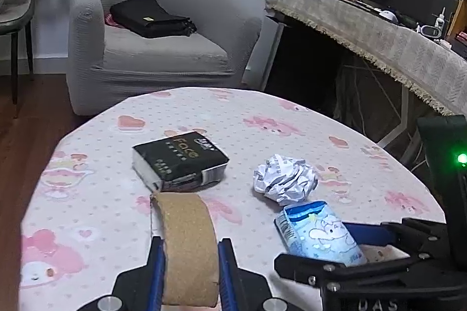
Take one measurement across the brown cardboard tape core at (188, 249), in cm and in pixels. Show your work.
True span ≈ 2.0 cm
Edges: (165, 251), (217, 247)
Span in the image = √((217 − 165)² + (251 − 247)²) = 52 px
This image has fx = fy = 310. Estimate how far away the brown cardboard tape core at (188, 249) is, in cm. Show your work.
Distance = focal length × true span / span in the image = 310 × 2.0 / 52 = 11.9 cm
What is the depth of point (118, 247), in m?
0.208
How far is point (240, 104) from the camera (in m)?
0.419
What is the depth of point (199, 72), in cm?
109.2
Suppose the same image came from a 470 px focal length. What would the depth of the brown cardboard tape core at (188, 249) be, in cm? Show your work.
Distance = focal length × true span / span in the image = 470 × 2.0 / 52 = 18.1 cm
